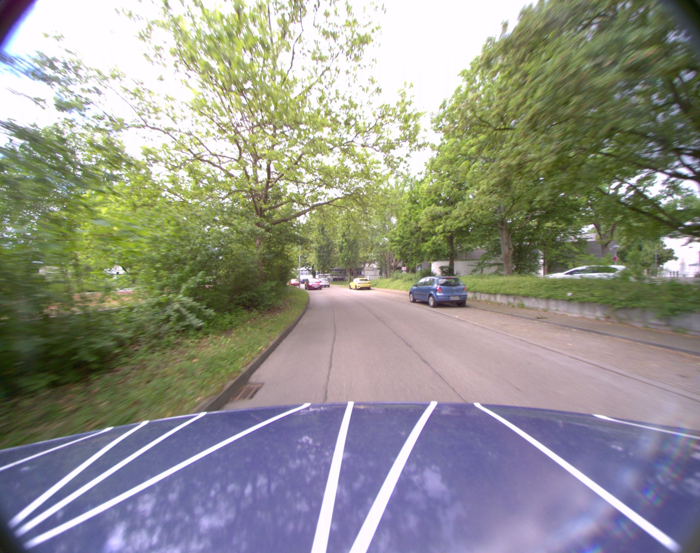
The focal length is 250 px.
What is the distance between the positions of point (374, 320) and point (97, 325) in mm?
7769

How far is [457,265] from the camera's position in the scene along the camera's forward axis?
26512mm

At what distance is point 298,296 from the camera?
19.9 meters

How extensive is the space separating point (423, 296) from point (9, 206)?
1224cm

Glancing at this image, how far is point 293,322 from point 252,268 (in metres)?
3.48

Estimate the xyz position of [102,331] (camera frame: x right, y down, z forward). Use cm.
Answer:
(-420, 88, 415)

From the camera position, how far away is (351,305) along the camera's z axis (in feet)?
48.7

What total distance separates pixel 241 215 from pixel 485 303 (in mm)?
11906

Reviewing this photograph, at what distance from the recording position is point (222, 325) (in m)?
6.73

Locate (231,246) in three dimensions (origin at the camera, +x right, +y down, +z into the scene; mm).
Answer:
(-3433, -940, 7015)

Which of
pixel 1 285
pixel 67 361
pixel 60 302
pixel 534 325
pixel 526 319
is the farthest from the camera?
pixel 526 319

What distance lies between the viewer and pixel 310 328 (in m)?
8.34

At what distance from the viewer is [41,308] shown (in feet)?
10.4

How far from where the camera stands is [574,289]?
863cm

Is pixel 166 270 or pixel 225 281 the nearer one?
pixel 166 270

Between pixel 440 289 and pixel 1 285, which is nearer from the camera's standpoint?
pixel 1 285

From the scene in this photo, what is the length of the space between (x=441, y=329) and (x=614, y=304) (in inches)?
185

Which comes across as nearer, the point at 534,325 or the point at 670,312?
the point at 670,312

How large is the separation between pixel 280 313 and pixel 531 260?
62.6 feet

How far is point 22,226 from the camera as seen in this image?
346 cm

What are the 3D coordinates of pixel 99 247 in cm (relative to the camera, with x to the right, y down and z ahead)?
(-280, -35, 273)

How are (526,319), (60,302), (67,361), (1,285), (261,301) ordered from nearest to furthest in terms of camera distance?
(1,285) < (67,361) < (60,302) < (526,319) < (261,301)

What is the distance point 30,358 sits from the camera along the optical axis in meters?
2.66
